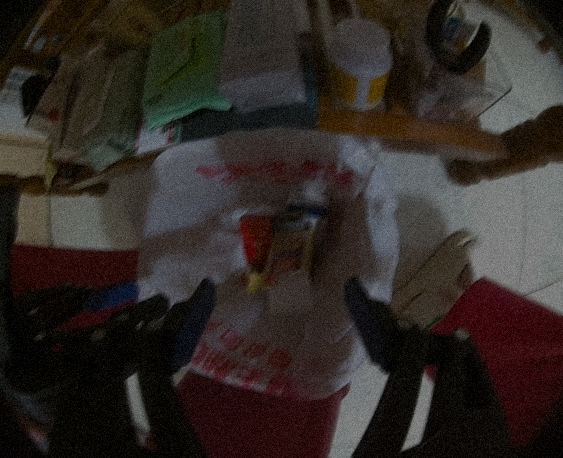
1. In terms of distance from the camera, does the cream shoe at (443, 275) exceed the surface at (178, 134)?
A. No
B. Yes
B
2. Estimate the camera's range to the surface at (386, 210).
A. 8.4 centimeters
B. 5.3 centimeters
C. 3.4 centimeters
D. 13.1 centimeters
D
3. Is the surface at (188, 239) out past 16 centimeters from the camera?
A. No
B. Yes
B
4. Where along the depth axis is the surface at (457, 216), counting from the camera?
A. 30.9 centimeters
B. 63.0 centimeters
A
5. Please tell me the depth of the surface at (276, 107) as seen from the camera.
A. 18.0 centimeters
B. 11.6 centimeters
A
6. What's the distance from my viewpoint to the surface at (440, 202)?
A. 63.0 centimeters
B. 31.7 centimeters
B
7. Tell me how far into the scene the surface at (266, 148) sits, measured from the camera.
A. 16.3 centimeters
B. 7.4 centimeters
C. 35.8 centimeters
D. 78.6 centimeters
A
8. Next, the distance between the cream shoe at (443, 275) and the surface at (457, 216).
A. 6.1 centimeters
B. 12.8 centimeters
B
